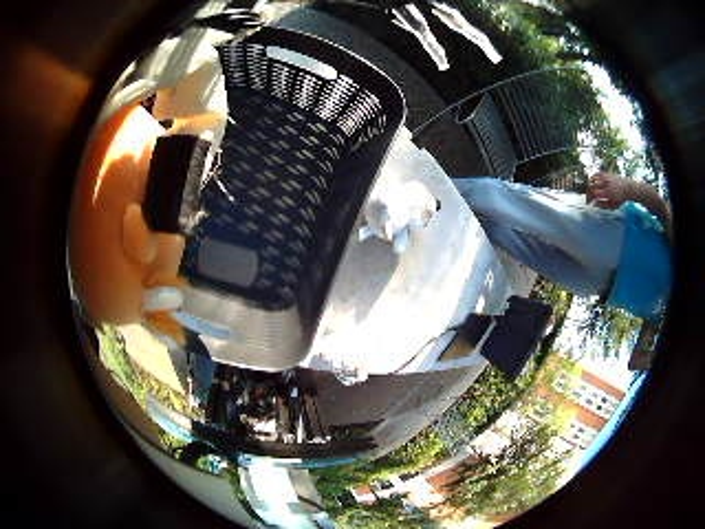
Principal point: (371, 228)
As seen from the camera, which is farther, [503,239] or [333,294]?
[503,239]

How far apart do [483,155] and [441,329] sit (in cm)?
67.7

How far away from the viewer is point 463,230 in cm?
44.7

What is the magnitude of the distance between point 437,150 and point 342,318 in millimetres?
1119

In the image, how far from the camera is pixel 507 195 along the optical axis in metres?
0.46

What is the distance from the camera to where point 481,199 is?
21.58 inches

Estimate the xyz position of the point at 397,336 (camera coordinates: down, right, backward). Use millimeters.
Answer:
(258, 84, -423)

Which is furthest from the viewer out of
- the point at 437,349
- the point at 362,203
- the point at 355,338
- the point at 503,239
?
the point at 503,239

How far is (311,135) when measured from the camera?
23.1cm

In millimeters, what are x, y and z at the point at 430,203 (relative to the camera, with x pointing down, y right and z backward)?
(-67, 107, -266)

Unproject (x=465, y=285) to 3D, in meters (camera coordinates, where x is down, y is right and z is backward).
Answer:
(0.144, 0.340, -0.512)

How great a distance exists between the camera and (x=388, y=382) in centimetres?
123.8

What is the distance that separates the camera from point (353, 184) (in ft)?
0.62

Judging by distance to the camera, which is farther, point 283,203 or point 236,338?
point 283,203

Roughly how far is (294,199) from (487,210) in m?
0.64

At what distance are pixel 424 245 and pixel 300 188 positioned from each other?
0.971 ft

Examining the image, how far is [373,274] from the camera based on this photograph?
13.45 inches

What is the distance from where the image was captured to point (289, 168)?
23.1 centimetres

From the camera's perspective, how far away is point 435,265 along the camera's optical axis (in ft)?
1.37

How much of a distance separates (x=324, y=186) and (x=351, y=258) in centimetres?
14.0

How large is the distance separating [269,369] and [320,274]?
129 mm

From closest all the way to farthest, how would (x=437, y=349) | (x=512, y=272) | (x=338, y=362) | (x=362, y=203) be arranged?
(x=362, y=203), (x=338, y=362), (x=437, y=349), (x=512, y=272)
